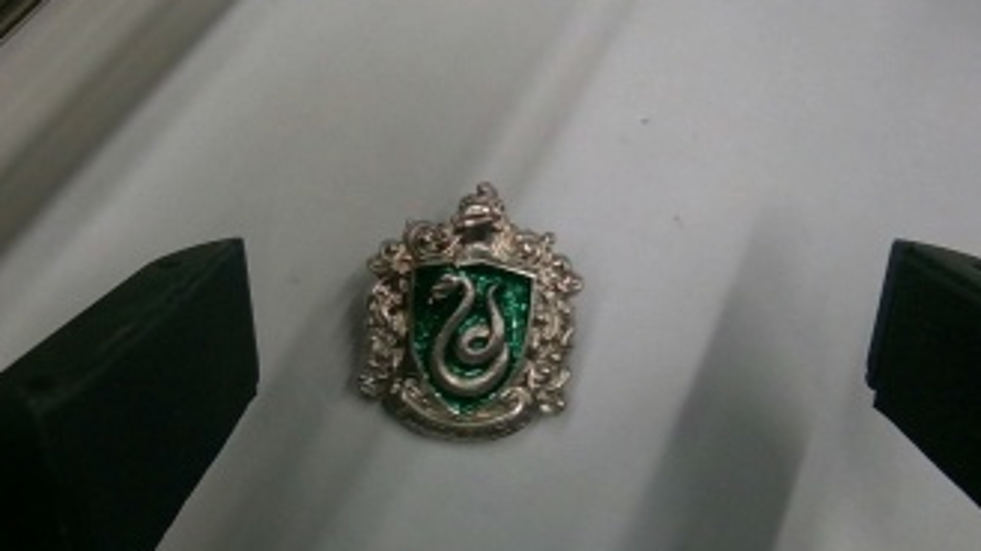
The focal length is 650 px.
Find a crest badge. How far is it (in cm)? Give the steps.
Position in the image: (469, 314)
Edges: (461, 439), (481, 187)
Span in the image = sqrt((481 - 461)**2 + (439 - 187)**2) = 253 px
True span ~ 4.0 cm
Depth = focal length * true span / span in the image = 650 * 4.0 / 253 = 10.3 cm
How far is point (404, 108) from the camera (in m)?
0.129
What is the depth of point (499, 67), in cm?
13.4
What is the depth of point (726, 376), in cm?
11.2
